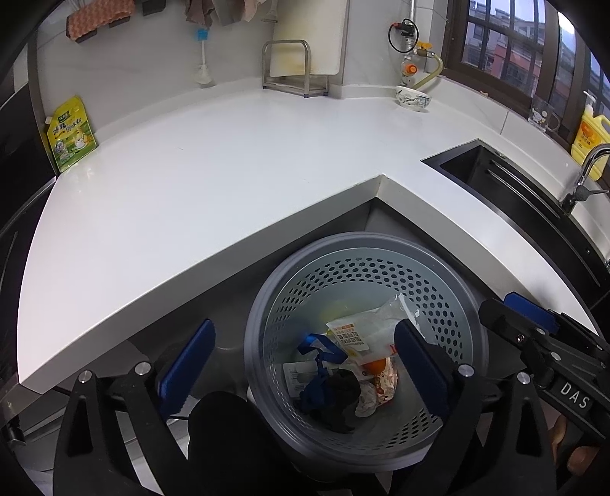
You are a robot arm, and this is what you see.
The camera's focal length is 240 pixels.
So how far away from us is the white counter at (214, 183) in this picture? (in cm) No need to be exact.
Approximately 23 cm.

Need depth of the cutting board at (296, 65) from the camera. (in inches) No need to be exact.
Approximately 19 in.

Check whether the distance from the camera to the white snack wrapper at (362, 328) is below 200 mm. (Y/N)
N.

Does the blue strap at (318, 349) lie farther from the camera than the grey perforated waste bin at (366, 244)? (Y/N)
Y.

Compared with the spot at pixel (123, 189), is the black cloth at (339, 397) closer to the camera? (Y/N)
N.

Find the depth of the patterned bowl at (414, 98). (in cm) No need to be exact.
Approximately 50 cm.

